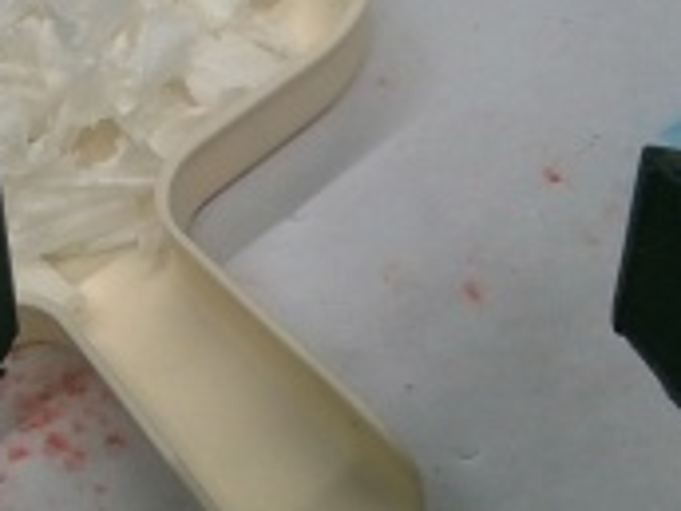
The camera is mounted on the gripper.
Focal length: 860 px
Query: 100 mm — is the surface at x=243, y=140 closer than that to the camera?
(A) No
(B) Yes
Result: (A) No
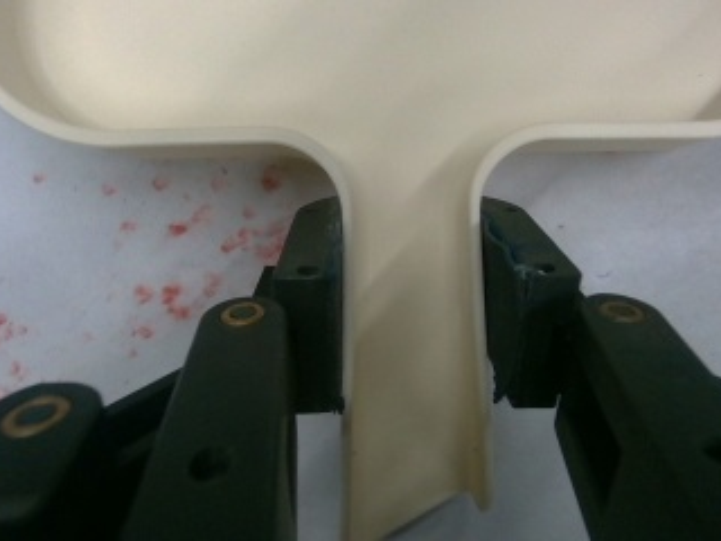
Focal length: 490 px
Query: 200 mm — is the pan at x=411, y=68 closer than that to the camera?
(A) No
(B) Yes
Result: (B) Yes
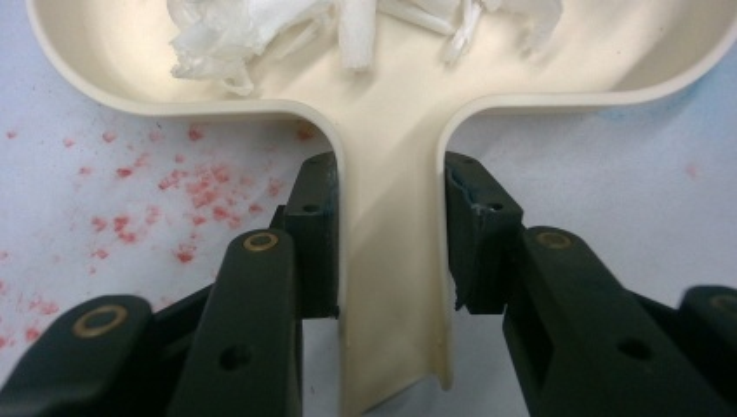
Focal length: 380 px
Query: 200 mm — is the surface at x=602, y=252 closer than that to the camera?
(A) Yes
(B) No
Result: (A) Yes
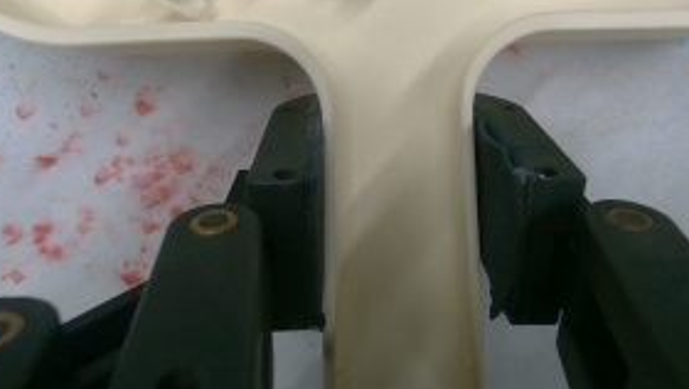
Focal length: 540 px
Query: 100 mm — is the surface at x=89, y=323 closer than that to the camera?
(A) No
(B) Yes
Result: (B) Yes
